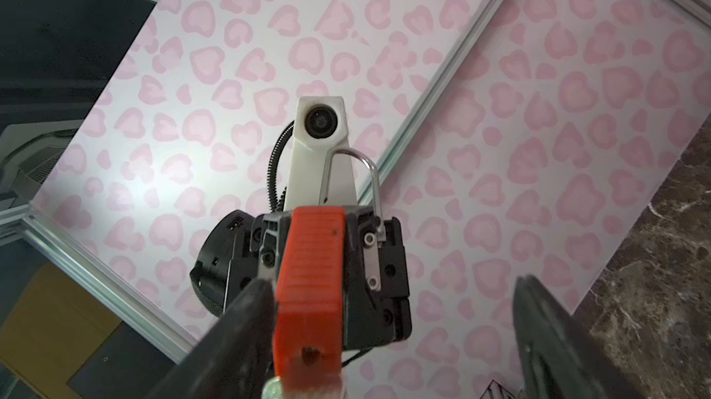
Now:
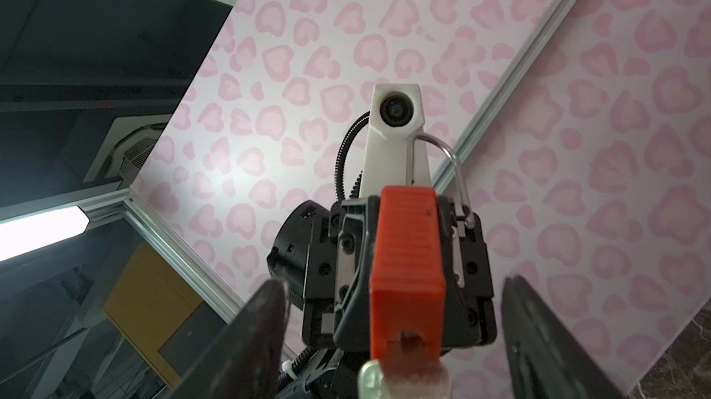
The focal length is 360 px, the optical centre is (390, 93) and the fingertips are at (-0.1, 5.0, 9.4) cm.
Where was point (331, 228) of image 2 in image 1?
[253, 243]
